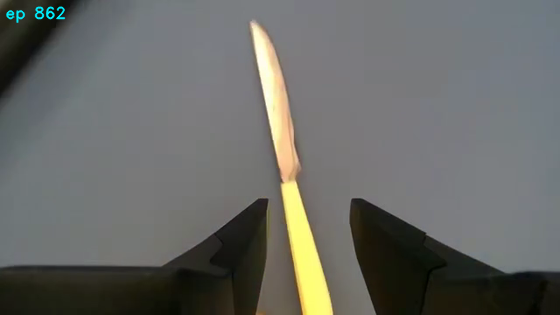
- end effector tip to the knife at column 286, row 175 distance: 0.08 m
